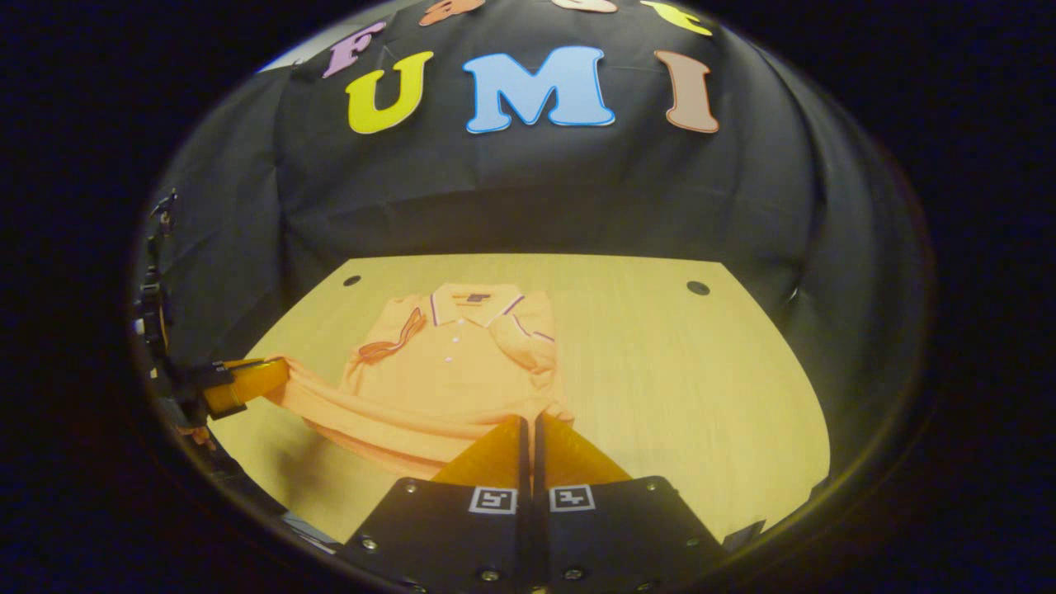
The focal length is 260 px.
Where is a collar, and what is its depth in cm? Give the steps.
Position in the image: (474, 302)
Edges: (430, 304), (513, 306)
Size in pixels = sqrt((513 - 430)**2 + (306 - 304)**2) = 83 px
Actual size ~ 15.3 cm
Distance from the camera = focal length * actual size / size in pixels = 260 * 15.3 / 83 = 47.9 cm
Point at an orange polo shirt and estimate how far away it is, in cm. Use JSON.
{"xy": [452, 364], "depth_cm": 34.6}
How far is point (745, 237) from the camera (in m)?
0.504
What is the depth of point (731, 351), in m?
0.315
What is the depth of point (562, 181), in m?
0.535
